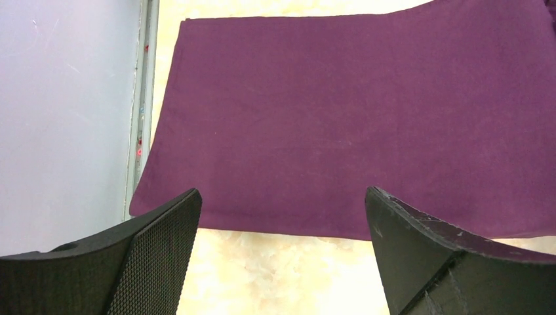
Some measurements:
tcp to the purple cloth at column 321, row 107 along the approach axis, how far 194 mm
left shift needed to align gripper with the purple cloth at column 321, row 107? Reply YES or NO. NO
